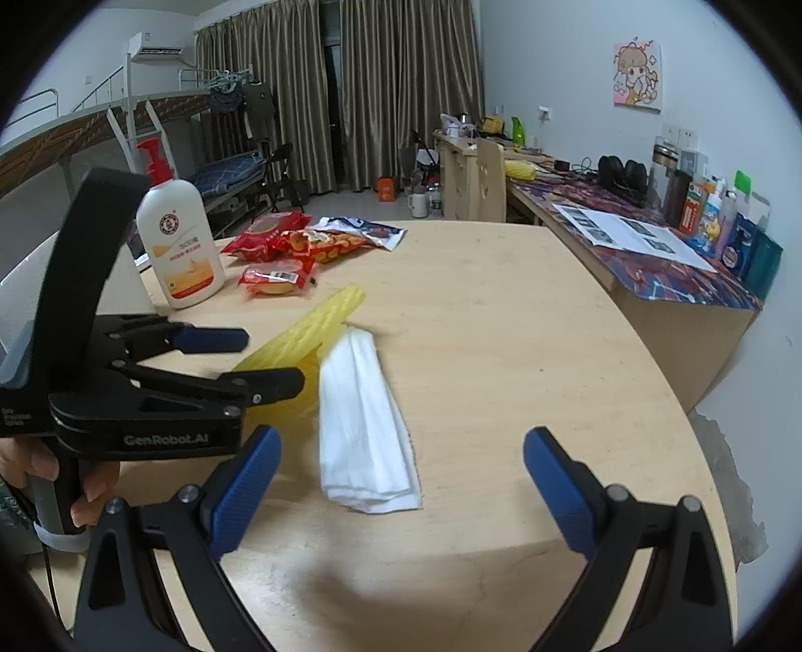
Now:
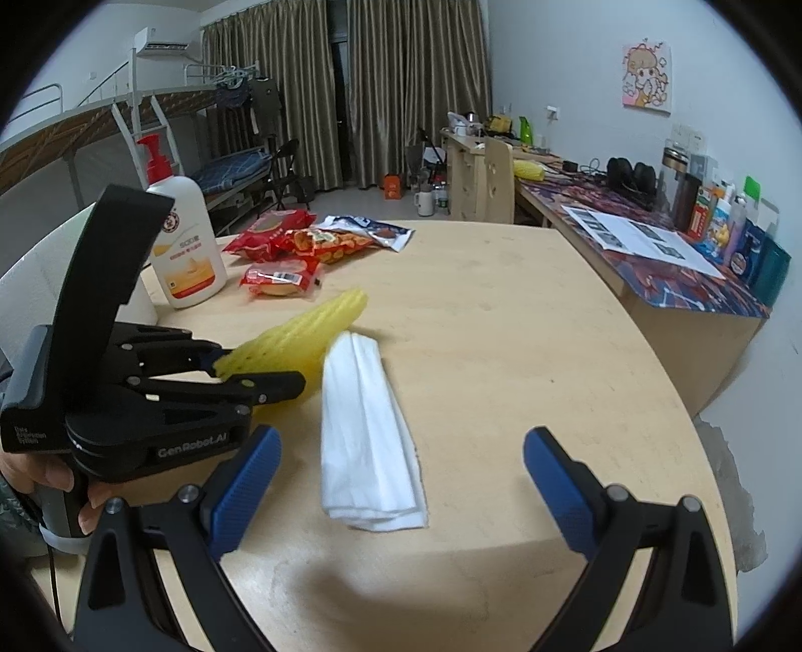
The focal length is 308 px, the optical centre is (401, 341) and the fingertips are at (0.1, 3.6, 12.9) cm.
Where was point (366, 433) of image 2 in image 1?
[363, 421]
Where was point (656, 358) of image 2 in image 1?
[646, 351]
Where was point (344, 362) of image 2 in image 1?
[341, 354]
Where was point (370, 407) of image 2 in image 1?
[367, 396]
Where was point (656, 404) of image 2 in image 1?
[650, 399]
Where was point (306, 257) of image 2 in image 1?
[302, 257]
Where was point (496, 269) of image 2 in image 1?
[489, 267]
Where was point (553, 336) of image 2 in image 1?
[544, 330]
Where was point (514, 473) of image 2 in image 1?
[511, 466]
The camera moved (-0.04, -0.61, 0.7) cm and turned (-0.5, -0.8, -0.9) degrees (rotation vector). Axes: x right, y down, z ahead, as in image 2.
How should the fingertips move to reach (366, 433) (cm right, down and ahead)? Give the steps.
Match in image 1: (363, 421)
Lens distortion: small
Corrected for the turn = (363, 421) rotated by (0.5, 0.8, 0.9) degrees = (366, 417)
Parallax in y = 417 - 433 = -16 px
Pixels from centre = 417 - 341 = 76 px
Depth = (focal length * move down - pixels from centre * move ahead) / parallax = (308 * (-0.61) - 76 * 0.7) / (-16) = (-187.88 - 53.2) / (-16) = -241.08 / (-16) = 15.1 cm
Right of the camera ≈ -1.8 cm
Down from the camera ≈ 4.7 cm
From the fingertips = (right, down, depth) - fingertips = (-1.8, 4.7, 15.1) - (0.1, 3.6, 12.9) = (-1.9, 1.1, 2.2) cm
Between the fingers? no
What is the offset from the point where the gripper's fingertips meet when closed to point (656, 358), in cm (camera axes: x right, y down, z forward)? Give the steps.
Match in image 1: (646, 351)
Lens distortion: too large to triangulate
Depth by eye ≈ 21.0 cm
Right of the camera ≈ 23.4 cm
Down from the camera ≈ 1.6 cm
From the fingertips = (right, down, depth) - fingertips = (23.4, 1.6, 21.0) - (0.1, 3.6, 12.9) = (23.3, -2.0, 8.1) cm
Between the fingers? no
